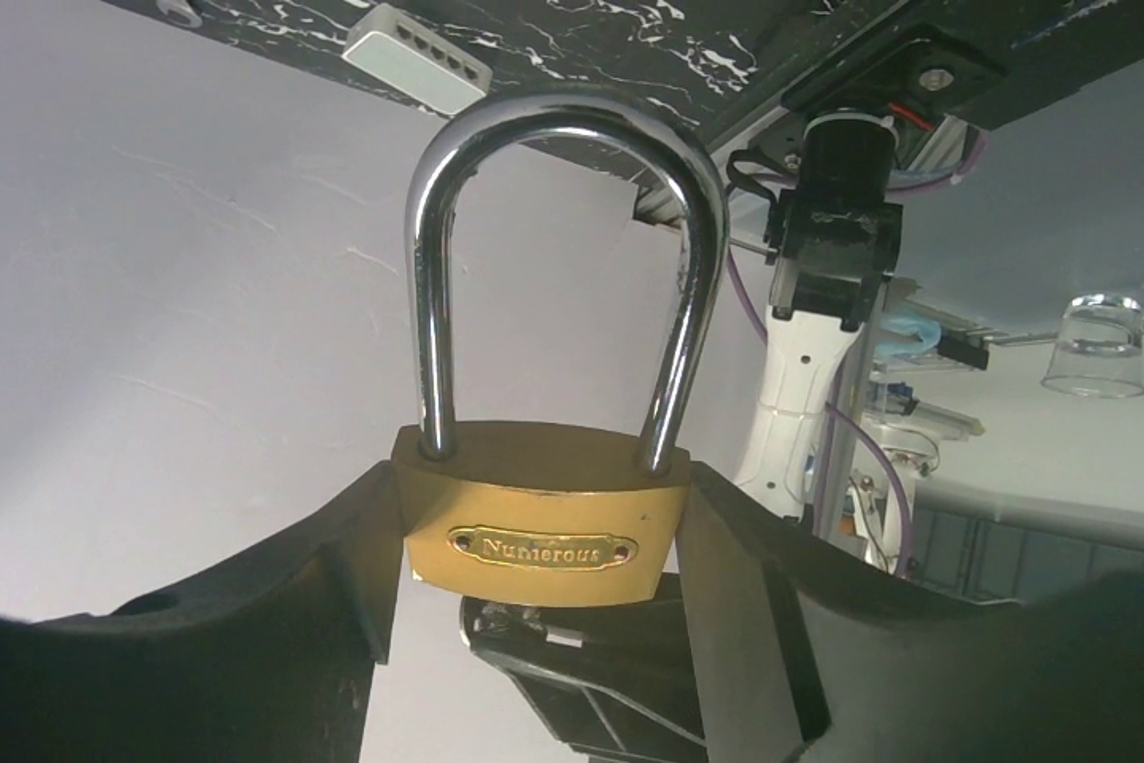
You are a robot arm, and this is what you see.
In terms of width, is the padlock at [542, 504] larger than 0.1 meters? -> nope
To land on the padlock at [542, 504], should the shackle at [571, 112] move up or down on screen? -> down
